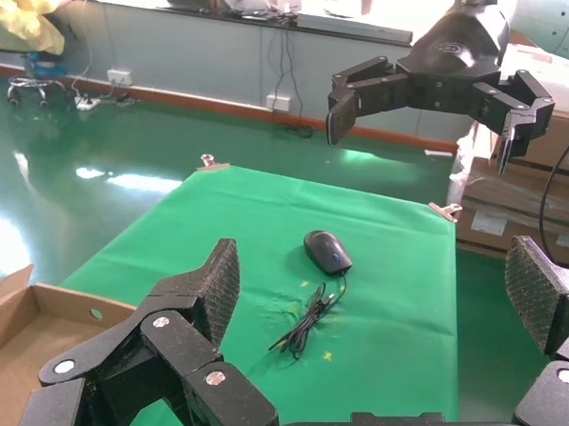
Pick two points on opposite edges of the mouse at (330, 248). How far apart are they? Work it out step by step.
Physical size ≈ 6.0 cm
Edges: (315, 264), (339, 240)
Apparent size = sqrt((339 - 315)^2 + (264 - 240)^2) = 34 px
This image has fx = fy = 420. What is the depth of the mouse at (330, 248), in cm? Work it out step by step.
Depth = focal length * physical size / apparent size = 420 * 6.0 / 34 = 74.1 cm
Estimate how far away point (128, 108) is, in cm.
318.6
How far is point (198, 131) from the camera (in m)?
2.949
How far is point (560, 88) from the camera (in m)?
1.584
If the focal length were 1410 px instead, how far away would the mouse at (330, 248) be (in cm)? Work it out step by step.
Depth = focal length * physical size / apparent size = 1410 * 6.0 / 34 = 248.8 cm
